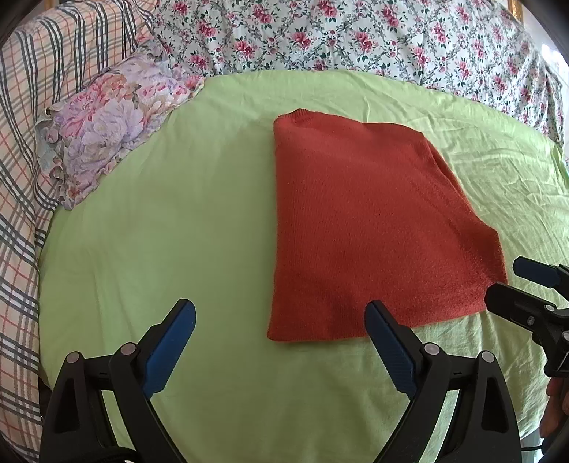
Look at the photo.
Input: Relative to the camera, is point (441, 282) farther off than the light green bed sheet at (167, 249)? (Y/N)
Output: N
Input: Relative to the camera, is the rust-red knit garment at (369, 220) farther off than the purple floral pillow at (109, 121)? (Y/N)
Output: N
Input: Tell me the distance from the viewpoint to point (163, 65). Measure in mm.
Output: 426 millimetres
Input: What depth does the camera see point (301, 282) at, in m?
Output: 0.164 metres
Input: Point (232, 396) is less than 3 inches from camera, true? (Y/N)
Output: N
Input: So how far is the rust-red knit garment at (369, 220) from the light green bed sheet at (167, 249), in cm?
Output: 21.4 centimetres
